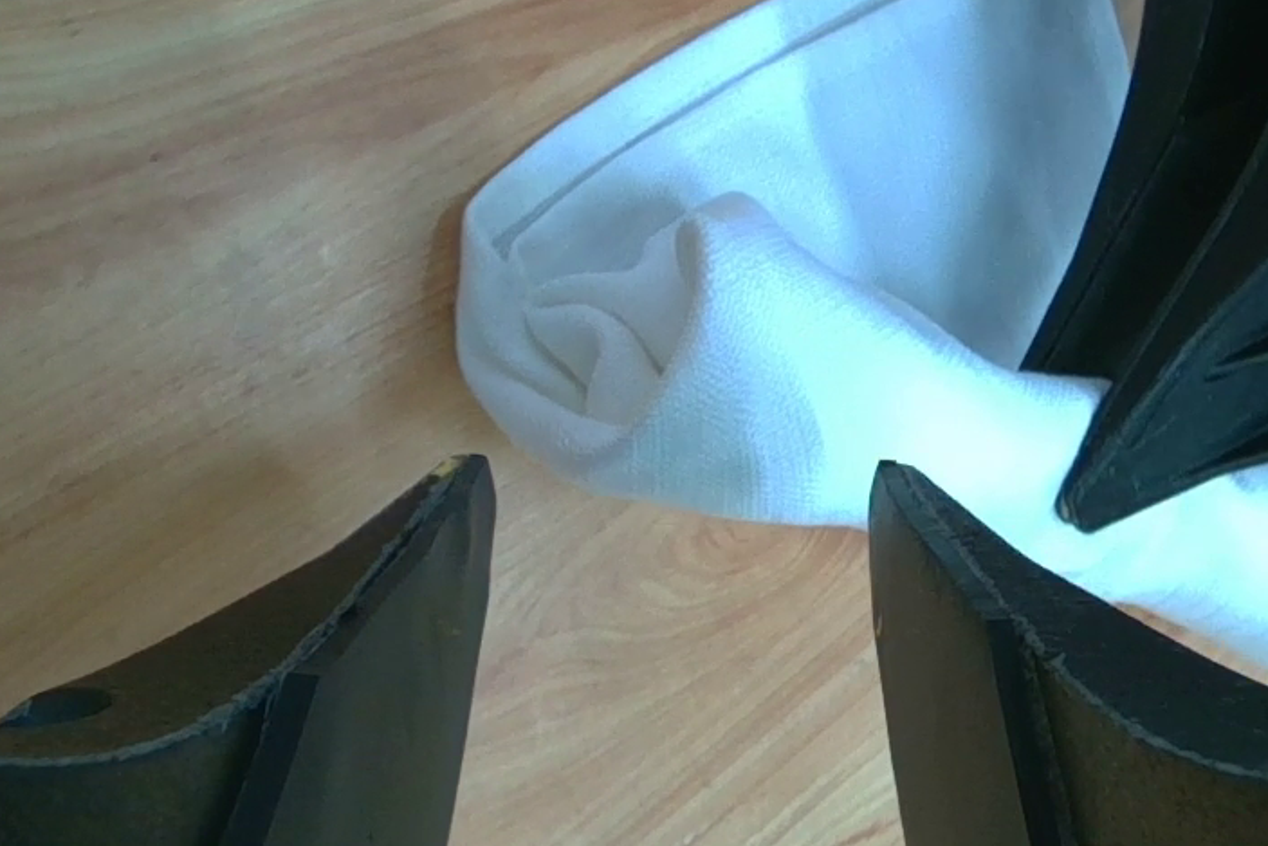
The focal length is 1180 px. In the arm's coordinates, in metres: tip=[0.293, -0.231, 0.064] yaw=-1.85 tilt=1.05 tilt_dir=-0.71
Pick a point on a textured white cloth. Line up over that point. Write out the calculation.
Textured white cloth: at (769, 249)
Spot straight below the gripper: (525, 476)
Error right in the image ~ 0.024 m
Error up in the image ~ 0.034 m
Image right, in the arm's axes = (cos(yaw), sin(yaw)) = (cos(-1.85), sin(-1.85)) = (-0.276, -0.961)
Image up, in the arm's axes = (-sin(yaw), cos(yaw)) = (0.961, -0.276)
Move = error right * image right + error up * image up = 0.024 * (-0.276, -0.961) + 0.034 * (0.961, -0.276) = (0.026, -0.032) m
Target = tip + move = (0.293, -0.231) + (0.026, -0.032) = (0.319, -0.263) m
Length of the move = sqrt(0.026**2 + (-0.032)**2) = 0.041 m
Lined up before moving (within 0.02 m)? 0.041 >= 0.02, so no
